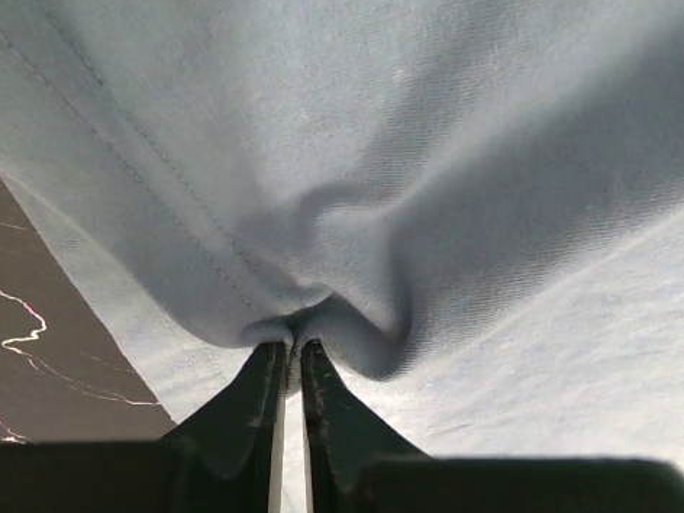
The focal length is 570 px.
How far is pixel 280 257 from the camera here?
5.61 inches

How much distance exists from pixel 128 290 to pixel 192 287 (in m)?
0.018

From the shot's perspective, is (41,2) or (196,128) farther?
(196,128)

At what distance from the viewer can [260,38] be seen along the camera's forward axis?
104 millimetres

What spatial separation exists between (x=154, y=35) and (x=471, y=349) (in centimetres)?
13.5

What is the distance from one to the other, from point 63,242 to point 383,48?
8.6 centimetres

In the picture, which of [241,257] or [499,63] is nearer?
[499,63]

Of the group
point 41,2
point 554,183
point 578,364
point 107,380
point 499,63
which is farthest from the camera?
point 578,364

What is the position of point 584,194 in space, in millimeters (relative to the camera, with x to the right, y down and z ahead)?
(56, -14, 136)

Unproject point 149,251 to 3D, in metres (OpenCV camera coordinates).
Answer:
(-0.046, -0.001, 0.133)

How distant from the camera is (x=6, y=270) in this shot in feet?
0.441

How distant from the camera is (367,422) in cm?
8.9

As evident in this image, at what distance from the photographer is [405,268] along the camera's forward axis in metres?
0.147

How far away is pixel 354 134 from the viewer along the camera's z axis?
0.397ft

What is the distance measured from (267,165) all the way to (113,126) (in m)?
0.033

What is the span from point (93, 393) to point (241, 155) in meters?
0.105

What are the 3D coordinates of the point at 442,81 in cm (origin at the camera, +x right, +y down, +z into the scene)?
(2.0, -3.5, 11.6)

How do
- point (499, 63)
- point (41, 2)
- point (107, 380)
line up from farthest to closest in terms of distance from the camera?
point (107, 380) > point (499, 63) > point (41, 2)

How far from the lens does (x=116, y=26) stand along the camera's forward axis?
0.098 metres

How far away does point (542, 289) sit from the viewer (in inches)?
6.06

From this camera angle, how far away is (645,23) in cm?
11.5

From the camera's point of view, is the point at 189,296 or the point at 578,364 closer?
the point at 189,296
